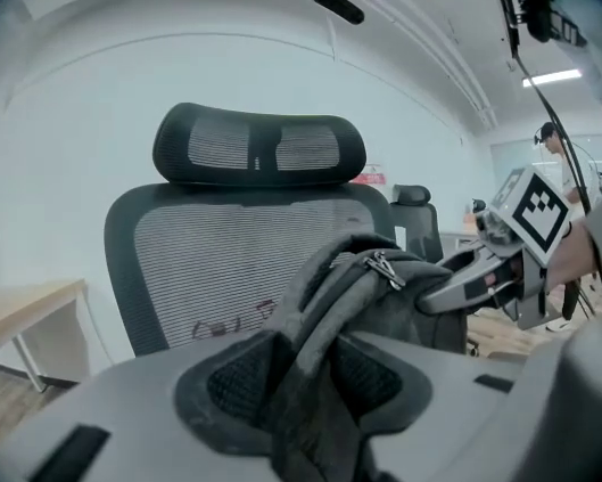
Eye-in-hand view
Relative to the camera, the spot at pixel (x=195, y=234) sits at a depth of 9 inches.
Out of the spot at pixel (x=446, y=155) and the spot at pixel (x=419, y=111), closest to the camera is the spot at pixel (x=419, y=111).
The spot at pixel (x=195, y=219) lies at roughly 9 inches from the camera.
